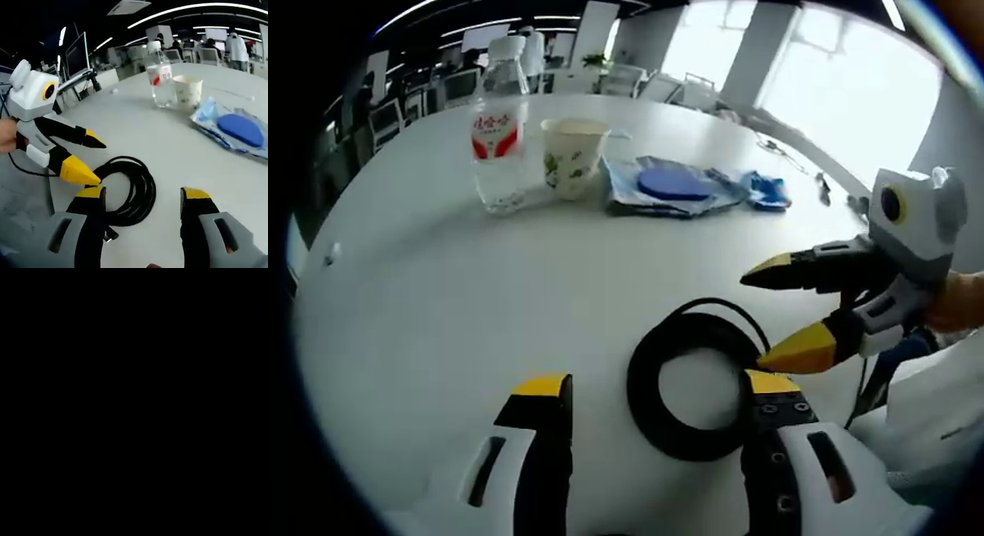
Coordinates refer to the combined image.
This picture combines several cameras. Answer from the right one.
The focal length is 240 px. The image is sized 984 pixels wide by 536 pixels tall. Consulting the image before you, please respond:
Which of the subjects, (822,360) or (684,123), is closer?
(822,360)

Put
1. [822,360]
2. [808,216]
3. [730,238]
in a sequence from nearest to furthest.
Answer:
[822,360] → [730,238] → [808,216]

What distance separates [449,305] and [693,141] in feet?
1.97

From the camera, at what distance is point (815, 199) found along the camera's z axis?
569 mm

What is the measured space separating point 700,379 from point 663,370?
0.03 meters

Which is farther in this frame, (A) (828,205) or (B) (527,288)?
(A) (828,205)

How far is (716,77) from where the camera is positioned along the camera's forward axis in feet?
7.40

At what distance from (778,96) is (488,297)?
2.90 m

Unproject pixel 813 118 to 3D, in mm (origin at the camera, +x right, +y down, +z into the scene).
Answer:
(1585, -1523, 1489)

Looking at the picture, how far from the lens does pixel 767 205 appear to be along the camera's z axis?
358mm

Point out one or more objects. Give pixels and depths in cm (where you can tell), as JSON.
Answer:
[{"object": "small blue packet", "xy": [766, 190], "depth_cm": 38.7}, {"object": "white round table", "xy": [436, 300]}, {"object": "paper cup", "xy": [572, 156], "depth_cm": 19.8}, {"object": "blue pouch", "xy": [671, 189], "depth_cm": 28.7}, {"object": "water bottle", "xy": [498, 144]}, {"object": "coiled black cable", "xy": [641, 386]}]

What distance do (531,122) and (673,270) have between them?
0.48m

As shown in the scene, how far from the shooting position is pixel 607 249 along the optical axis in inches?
8.26

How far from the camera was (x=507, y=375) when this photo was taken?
121 mm

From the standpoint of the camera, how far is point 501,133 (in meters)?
0.14

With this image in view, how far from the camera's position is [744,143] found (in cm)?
72.4

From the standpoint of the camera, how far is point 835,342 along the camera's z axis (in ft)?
0.31

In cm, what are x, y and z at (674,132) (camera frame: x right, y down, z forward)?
(6.7, -37.6, 54.0)
